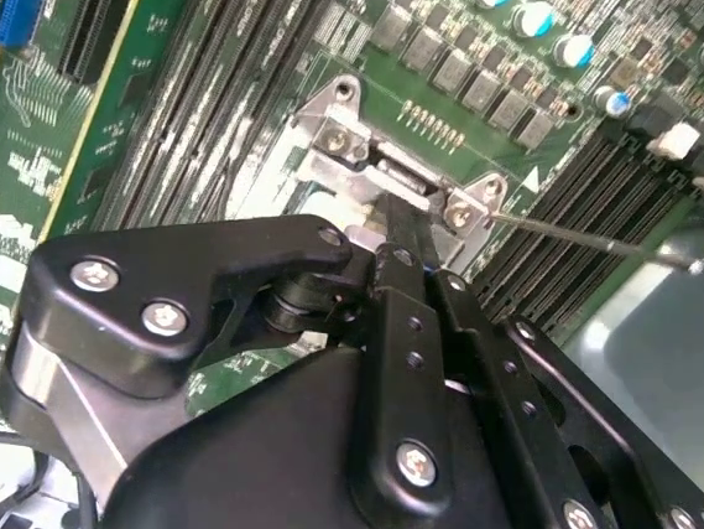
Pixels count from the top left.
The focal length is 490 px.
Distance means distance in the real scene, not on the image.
[request] Work out how far the spot at (x=30, y=139) is from the spot at (x=253, y=72).
[reply] Roughly 7.5 cm
[request] From the camera, how far is the spot at (x=557, y=93)?
[reply] Roughly 14.4 cm
[request] Does the camera see the spot at (x=197, y=94) from a shorter distance than the spot at (x=14, y=228)?
[reply] Yes
[request] Find the distance between the spot at (x=557, y=93) and the spot at (x=22, y=131).
[reply] Roughly 16.5 cm
